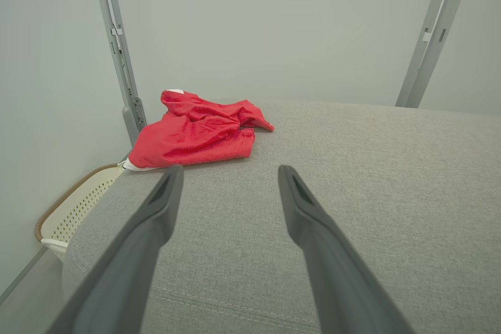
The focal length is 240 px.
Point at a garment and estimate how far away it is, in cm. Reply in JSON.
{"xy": [197, 136], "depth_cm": 37.2}
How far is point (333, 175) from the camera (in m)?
0.313
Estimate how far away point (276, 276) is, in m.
0.227
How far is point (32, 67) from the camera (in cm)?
50.8
